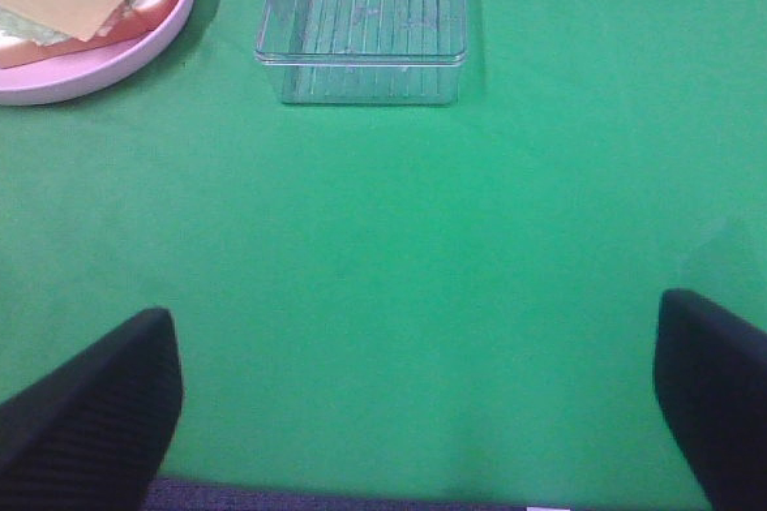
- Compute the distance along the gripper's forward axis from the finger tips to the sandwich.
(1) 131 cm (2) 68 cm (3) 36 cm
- 3
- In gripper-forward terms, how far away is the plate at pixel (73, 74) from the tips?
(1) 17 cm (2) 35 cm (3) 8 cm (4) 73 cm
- 2
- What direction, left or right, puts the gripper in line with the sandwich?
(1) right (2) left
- 2
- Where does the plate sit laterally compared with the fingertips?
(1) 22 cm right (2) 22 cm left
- 2
